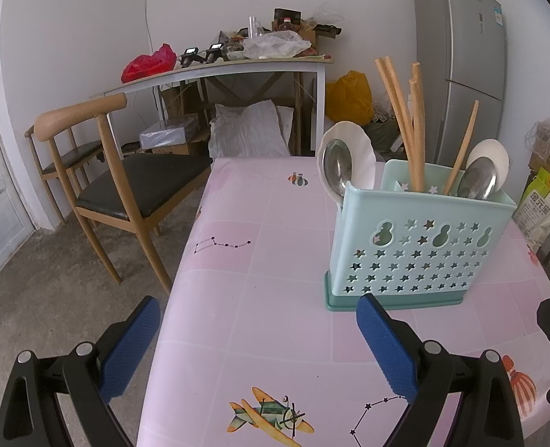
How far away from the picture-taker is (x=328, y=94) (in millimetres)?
1555

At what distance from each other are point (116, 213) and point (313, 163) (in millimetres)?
503

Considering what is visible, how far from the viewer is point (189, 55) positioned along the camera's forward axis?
1.240m

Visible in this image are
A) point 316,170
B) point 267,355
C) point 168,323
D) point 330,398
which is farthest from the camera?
point 316,170

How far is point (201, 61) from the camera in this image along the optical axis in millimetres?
1306

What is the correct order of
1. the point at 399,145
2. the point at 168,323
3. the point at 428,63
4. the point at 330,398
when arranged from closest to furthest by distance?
the point at 330,398 < the point at 168,323 < the point at 428,63 < the point at 399,145

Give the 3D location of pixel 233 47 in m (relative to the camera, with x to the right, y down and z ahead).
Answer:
(-0.202, -0.925, 1.038)

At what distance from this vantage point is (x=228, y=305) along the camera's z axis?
0.831ft

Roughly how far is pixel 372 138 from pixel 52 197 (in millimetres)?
2297

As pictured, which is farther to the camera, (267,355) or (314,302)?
(314,302)

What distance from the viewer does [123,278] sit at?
0.877m

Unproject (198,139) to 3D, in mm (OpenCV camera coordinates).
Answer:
(-426, -480, 1292)

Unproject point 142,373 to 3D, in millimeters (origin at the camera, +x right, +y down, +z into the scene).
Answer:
(-411, 473, 585)

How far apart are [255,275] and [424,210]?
0.198 meters

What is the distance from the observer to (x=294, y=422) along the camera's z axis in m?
0.153

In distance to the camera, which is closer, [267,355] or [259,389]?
[259,389]

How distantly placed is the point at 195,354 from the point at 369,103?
1919 mm

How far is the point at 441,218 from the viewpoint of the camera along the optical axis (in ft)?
0.553

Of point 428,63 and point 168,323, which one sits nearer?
point 168,323

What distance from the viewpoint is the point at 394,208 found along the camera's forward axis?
168 mm

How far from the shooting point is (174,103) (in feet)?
5.287

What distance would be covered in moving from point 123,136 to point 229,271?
201.5 centimetres

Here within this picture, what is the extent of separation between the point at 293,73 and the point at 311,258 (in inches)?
69.96
